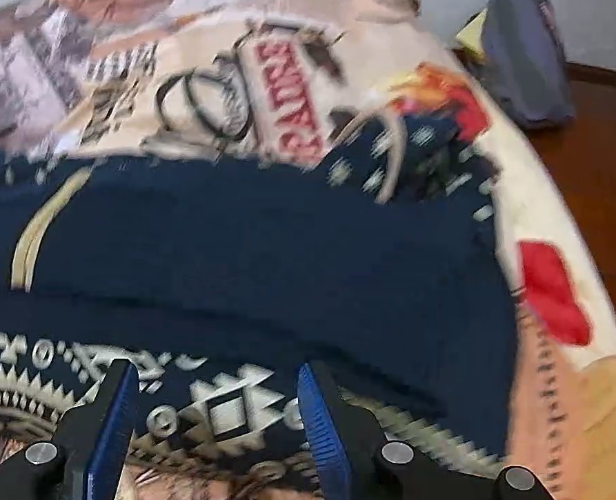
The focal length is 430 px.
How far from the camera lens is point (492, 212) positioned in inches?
9.13

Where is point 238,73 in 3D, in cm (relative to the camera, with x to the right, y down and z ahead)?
(-5.8, -16.2, 36.4)

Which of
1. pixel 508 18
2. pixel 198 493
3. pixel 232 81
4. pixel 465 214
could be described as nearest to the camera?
pixel 198 493

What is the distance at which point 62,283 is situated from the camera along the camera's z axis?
0.532 ft

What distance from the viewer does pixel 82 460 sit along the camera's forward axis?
0.063 metres

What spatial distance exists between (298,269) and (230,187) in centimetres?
5.2

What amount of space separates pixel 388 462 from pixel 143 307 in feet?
0.397

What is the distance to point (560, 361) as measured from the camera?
0.215m

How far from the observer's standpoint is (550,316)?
10.89 inches

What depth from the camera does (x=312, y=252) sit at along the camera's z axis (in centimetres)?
17.7

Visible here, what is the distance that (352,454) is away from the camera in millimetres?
77

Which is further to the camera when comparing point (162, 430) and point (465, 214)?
point (465, 214)

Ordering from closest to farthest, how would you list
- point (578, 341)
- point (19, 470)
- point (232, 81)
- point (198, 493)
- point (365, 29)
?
point (19, 470)
point (198, 493)
point (578, 341)
point (232, 81)
point (365, 29)

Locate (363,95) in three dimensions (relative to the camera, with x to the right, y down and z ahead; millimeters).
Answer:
(56, -142, 377)

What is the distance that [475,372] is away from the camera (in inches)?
6.62

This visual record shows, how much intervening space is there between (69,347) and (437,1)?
1422 mm

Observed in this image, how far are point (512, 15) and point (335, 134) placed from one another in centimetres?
107.6

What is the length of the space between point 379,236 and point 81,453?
0.489 feet

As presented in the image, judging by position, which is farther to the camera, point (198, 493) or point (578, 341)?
point (578, 341)

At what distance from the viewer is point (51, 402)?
0.490 ft

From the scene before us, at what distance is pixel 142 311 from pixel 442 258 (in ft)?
0.430

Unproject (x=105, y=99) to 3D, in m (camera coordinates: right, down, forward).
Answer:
(-0.206, -0.163, 0.393)

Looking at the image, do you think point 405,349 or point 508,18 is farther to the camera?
point 508,18
